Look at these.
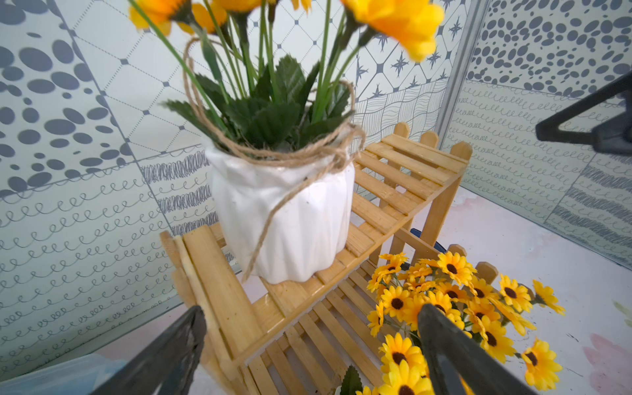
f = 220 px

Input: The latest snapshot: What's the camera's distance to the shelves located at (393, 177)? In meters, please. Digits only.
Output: 0.224
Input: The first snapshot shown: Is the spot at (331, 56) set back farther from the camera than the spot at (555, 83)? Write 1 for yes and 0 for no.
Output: 0
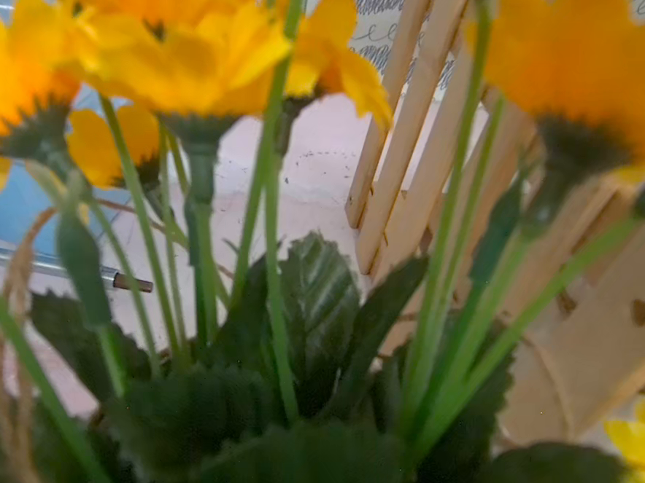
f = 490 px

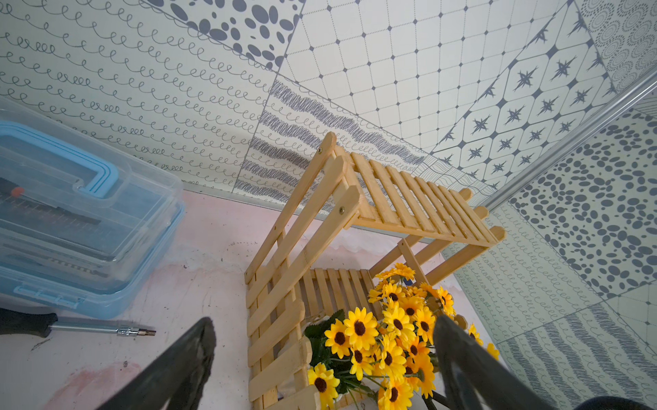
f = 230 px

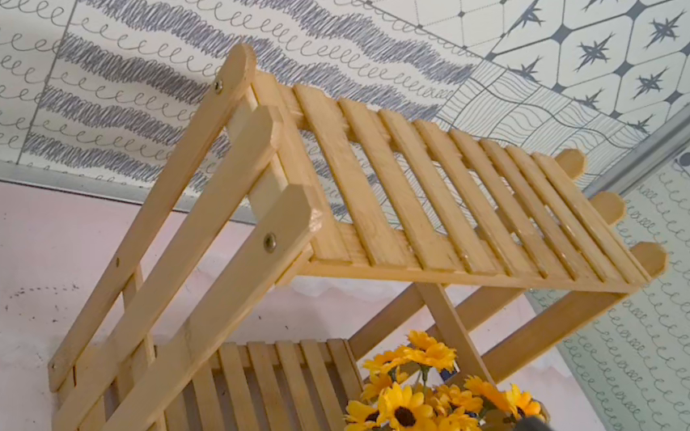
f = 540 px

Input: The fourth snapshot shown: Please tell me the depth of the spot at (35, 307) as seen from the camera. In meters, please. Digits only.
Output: 0.401
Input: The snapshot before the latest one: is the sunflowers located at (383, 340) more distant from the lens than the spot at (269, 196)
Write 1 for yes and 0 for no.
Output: 0
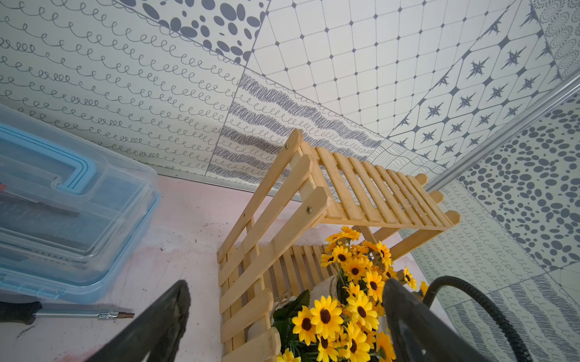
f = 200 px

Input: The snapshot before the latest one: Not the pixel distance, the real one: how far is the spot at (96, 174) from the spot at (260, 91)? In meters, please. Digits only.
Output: 0.359
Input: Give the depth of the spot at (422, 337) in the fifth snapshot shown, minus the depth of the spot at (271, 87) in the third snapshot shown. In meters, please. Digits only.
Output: -0.329
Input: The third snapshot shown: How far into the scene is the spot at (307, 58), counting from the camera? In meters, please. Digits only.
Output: 0.381
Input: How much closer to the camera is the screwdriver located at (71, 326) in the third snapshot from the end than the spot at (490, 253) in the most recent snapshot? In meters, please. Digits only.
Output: 0.376
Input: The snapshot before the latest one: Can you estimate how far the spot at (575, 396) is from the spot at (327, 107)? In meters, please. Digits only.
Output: 0.683
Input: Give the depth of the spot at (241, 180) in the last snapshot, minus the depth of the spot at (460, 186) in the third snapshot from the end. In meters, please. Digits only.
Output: -0.159
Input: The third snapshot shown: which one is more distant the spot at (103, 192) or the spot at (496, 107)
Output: spot at (496, 107)
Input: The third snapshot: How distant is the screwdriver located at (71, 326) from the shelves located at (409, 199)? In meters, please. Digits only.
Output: 0.406
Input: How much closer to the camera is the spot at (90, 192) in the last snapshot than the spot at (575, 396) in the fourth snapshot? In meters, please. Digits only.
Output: 0.580
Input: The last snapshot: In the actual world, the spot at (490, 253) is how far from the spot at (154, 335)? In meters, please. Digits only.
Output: 0.903
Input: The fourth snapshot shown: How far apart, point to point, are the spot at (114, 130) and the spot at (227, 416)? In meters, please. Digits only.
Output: 0.263
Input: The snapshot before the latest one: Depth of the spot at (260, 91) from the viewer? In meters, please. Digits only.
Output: 0.239
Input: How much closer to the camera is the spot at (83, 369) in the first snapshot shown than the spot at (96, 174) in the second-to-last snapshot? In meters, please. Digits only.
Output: 0.278
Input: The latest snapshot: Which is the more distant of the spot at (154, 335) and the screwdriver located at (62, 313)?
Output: screwdriver located at (62, 313)
